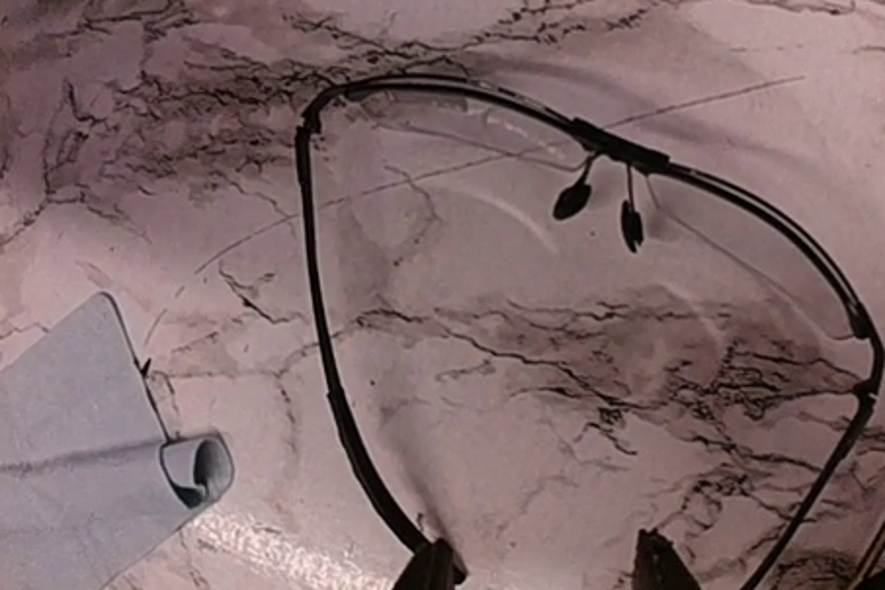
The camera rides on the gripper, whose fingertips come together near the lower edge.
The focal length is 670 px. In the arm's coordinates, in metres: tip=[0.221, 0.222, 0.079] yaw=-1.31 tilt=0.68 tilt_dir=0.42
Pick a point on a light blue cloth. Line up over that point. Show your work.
Light blue cloth: at (63, 475)
Going straight down, the gripper lands at: (577, 495)
Error right in the image ≈ -0.169 m
Error up in the image ≈ -0.009 m, after correcting for the viewing angle (in raw pixels, the point is above the landing spot)
Image right, in the arm's axes = (cos(yaw), sin(yaw)) = (cos(-1.31), sin(-1.31)) = (0.258, -0.966)
Image up, in the arm's axes = (-sin(yaw), cos(yaw)) = (0.966, 0.258)
Move = error right × image right + error up × image up = -0.169 × (0.258, -0.966) + (-0.009) × (0.966, 0.258) = (-0.052, 0.161) m
Target = tip + move = (0.221, 0.222) + (-0.052, 0.161) = (0.169, 0.383) m
Distance to move = √((-0.052)² + 0.161²) = 0.169 m
Lined up to begin with (within 0.02 m)? 0.169 ≥ 0.02, so no
